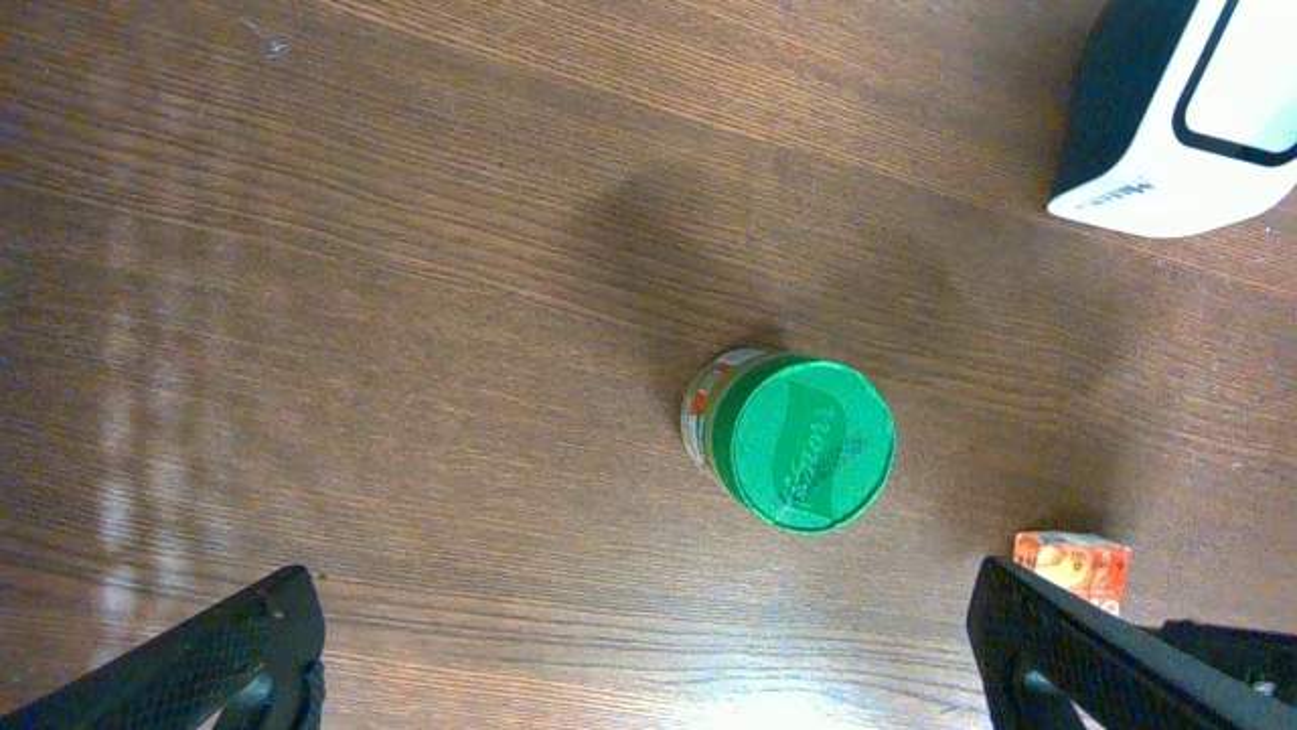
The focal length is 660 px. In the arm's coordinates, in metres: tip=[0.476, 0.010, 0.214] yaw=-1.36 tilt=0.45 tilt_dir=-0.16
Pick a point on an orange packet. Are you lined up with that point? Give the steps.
Orange packet: at (1079, 560)
Spot straight below the gripper: (568, 420)
Error right in the picture: about 0.265 m
Error up in the picture: about -0.075 m
Picture right, in the arm's axes = (cos(yaw), sin(yaw)) = (cos(-1.36), sin(-1.36)) = (0.209, -0.978)
Picture up, in the arm's axes = (-sin(yaw), cos(yaw)) = (0.978, 0.209)
Move = error right * picture right + error up * picture up = 0.265 * (0.209, -0.978) + (-0.075) * (0.978, 0.209) = (-0.018, -0.275) m
Target = tip + move = (0.476, 0.010) + (-0.018, -0.275) = (0.458, -0.265) m
Distance to move = sqrt((-0.018)^2 + (-0.275)^2) = 0.276 m
Lined up (within 0.02 m)? 0.276 >= 0.02, so no
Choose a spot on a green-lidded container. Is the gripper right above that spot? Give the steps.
Green-lidded container: at (785, 416)
Spot straight below the gripper: (568, 420)
Error right in the picture: about 0.075 m
Error up in the picture: about 0.011 m
Picture right, in the arm's axes = (cos(yaw), sin(yaw)) = (cos(-1.36), sin(-1.36)) = (0.209, -0.978)
Picture up, in the arm's axes = (-sin(yaw), cos(yaw)) = (0.978, 0.209)
Move = error right * picture right + error up * picture up = 0.075 * (0.209, -0.978) + 0.011 * (0.978, 0.209) = (0.026, -0.071) m
Target = tip + move = (0.476, 0.010) + (0.026, -0.071) = (0.502, -0.061) m
Distance to move = sqrt(0.026^2 + (-0.071)^2) = 0.076 m
Lined up (within 0.02 m)? 0.076 >= 0.02, so no
